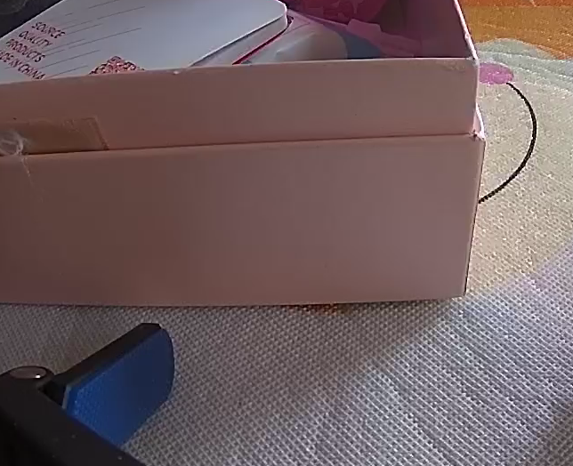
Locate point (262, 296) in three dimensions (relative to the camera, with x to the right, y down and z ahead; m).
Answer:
(-0.006, 0.016, 0.168)

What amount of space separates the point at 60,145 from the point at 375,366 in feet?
0.289

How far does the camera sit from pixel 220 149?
0.449 feet

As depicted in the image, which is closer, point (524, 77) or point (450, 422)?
point (450, 422)

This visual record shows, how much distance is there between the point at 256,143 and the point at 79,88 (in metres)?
0.039

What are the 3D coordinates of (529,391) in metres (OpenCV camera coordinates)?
(0.055, 0.038, 0.144)

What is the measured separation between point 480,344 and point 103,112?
10.2 cm

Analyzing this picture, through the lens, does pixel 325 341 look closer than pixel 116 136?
No

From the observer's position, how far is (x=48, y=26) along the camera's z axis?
194 mm

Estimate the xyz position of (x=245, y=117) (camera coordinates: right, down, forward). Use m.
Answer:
(-0.009, -0.023, 0.133)

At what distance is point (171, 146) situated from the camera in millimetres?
138

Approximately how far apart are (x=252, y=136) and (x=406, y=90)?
1.29 inches

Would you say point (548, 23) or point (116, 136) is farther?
point (548, 23)

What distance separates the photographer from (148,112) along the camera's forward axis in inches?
5.26

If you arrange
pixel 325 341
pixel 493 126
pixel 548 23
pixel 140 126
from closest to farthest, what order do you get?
1. pixel 140 126
2. pixel 325 341
3. pixel 493 126
4. pixel 548 23

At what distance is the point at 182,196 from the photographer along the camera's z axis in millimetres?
146

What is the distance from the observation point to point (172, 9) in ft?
0.605

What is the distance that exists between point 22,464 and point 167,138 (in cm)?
7.5

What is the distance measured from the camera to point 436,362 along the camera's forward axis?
15.4cm

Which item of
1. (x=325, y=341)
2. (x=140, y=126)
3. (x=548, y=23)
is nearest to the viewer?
(x=140, y=126)

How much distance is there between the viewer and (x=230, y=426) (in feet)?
0.483

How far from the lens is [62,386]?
0.326ft

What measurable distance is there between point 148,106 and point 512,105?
0.147 meters
